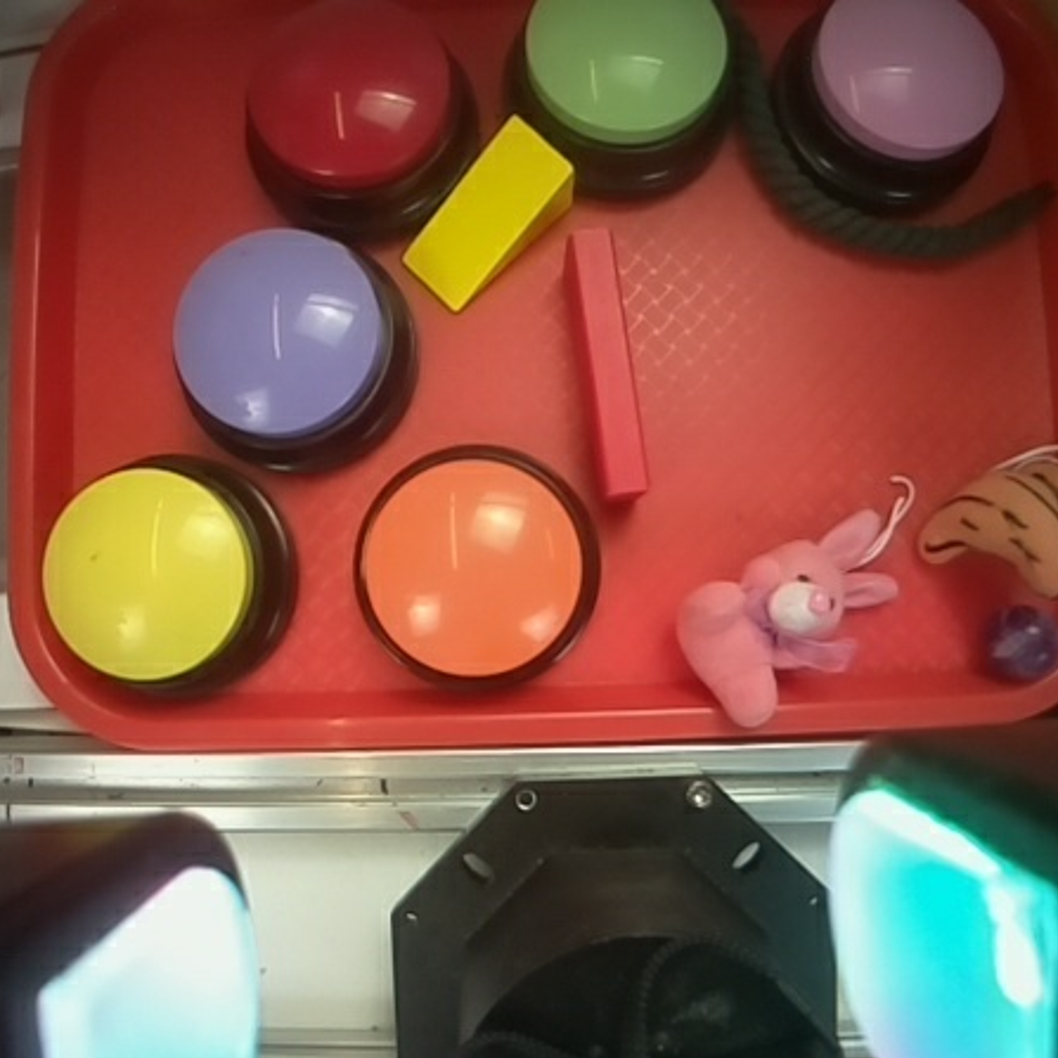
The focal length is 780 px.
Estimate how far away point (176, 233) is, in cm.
29.4
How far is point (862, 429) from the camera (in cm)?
28.7
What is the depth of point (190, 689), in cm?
27.5
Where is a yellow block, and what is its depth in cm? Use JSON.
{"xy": [512, 190], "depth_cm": 27.7}
